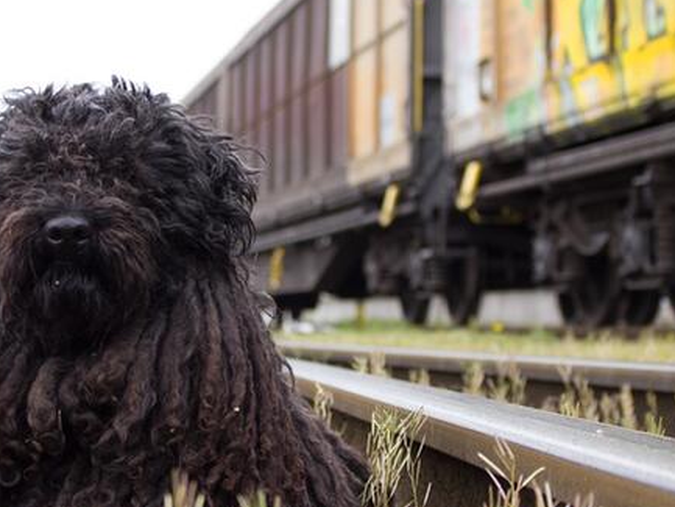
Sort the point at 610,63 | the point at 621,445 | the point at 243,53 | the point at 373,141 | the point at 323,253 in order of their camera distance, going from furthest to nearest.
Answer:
the point at 243,53 > the point at 323,253 > the point at 373,141 > the point at 610,63 > the point at 621,445

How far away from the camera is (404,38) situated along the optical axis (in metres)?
13.8

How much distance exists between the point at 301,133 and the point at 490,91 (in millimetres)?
7183

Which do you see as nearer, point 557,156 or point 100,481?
point 100,481

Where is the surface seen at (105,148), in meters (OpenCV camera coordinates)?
(-0.42, -0.19, 2.45)

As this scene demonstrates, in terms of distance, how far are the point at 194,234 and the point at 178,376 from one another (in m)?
0.30

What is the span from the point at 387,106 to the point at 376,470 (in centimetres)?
1176

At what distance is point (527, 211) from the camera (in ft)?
42.7

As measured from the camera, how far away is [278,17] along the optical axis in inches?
803

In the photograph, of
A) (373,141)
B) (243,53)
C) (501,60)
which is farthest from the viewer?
(243,53)

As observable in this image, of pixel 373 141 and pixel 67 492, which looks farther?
pixel 373 141

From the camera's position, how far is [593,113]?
10.0 m

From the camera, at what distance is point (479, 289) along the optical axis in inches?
566

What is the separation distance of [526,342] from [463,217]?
4.16m

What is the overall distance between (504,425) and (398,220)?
1255cm

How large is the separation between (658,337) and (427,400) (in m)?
6.71

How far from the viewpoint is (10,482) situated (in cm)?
237

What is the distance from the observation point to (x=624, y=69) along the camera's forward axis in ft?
31.4

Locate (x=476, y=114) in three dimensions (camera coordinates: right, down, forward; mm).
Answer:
(1245, -1245, 12209)

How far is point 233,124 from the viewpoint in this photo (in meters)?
23.9

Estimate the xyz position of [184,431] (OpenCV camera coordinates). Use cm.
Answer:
(-26, 30, 230)

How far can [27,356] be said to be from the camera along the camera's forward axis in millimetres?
2423
